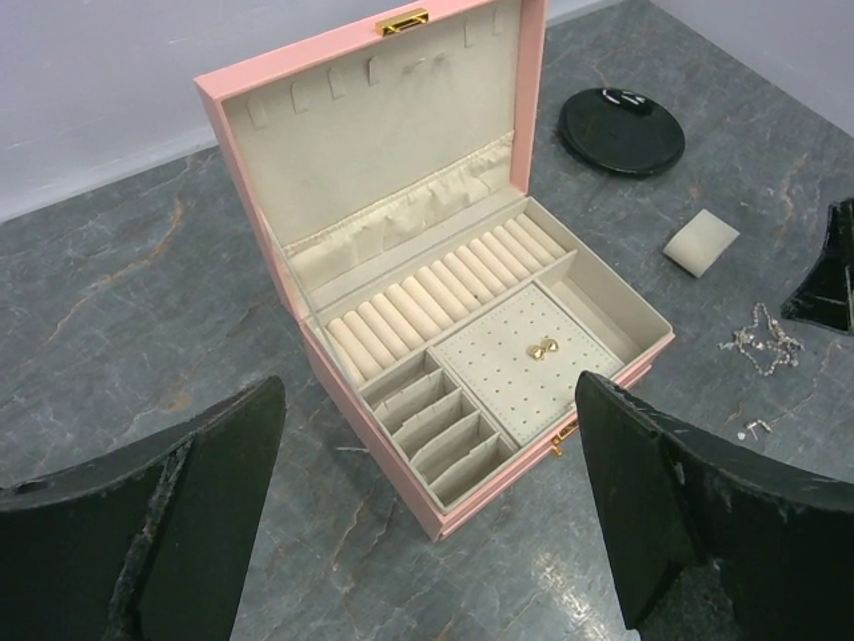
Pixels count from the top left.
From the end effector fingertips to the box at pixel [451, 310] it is 26 cm.
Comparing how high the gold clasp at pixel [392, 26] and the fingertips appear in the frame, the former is higher.
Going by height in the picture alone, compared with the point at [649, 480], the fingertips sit higher.
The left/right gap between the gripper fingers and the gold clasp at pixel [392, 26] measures 2 cm to the left.
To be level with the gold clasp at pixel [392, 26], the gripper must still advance 22 cm.
